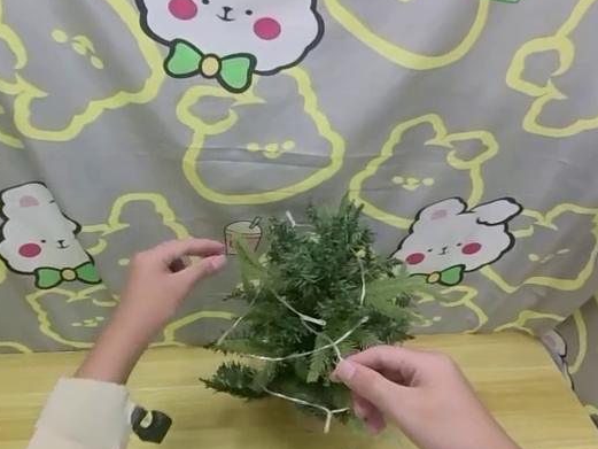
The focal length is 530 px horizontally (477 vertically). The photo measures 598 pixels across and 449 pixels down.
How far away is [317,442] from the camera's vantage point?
74.6 centimetres

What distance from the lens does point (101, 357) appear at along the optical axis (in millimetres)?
450

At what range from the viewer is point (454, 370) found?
0.359 metres

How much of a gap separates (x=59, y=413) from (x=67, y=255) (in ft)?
1.288

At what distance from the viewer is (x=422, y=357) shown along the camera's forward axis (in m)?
0.370

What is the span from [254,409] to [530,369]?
1.520 feet

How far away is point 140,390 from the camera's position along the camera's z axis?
2.673ft

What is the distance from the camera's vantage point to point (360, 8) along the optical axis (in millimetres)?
623

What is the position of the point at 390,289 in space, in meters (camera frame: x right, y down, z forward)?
(0.107, 0.085, 0.618)

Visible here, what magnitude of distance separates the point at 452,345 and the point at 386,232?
0.929 ft

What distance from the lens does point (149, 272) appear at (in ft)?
1.613

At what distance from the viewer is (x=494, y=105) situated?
27.99 inches

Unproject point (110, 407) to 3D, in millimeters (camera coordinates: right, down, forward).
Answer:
(-157, 169, 423)

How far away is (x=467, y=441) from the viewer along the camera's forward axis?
326 millimetres

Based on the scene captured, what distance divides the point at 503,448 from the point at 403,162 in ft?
1.571

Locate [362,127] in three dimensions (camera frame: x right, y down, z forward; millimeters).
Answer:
(78, -131, 691)

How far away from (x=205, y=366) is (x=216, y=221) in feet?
0.958
